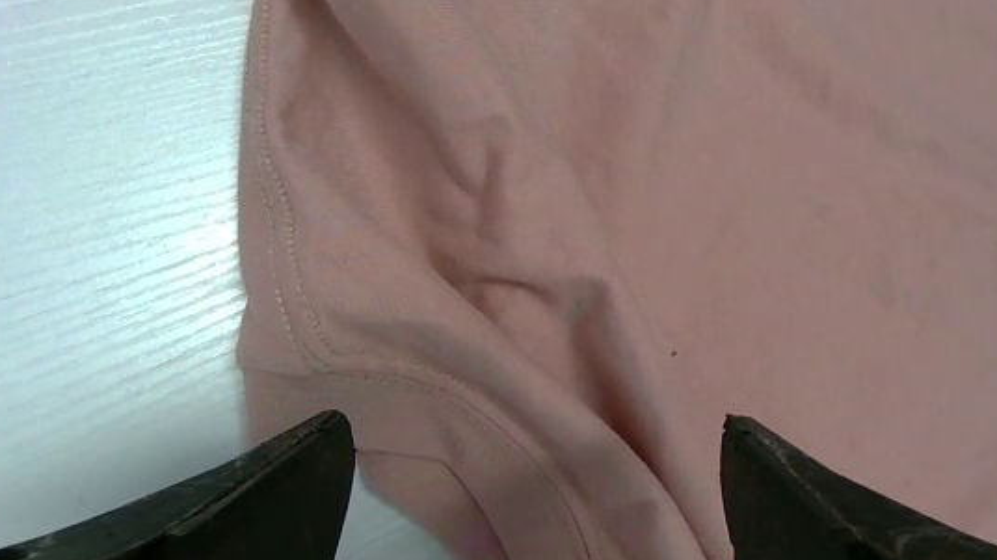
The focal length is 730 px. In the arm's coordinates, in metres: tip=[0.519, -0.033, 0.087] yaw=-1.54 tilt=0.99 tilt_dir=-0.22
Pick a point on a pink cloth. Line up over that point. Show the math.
Pink cloth: at (612, 173)
Going straight down, the gripper lands at: (473, 420)
Offset right in the picture ~ 0.045 m
Offset up in the picture ~ 0.075 m
Picture right, in the arm's axes = (cos(yaw), sin(yaw)) = (cos(-1.54), sin(-1.54)) = (0.031, -1.000)
Picture up, in the arm's axes = (-sin(yaw), cos(yaw)) = (1.000, 0.031)
Move = offset right * picture right + offset up * picture up = 0.045 * (0.031, -1.000) + 0.075 * (1.000, 0.031) = (0.076, -0.043) m
Goal = tip + move = (0.519, -0.033) + (0.076, -0.043) = (0.595, -0.076) m
Length of the move = sqrt(0.076**2 + (-0.043)**2) = 0.087 m
Lined up already (within 0.02 m)? 0.087 >= 0.02, so no
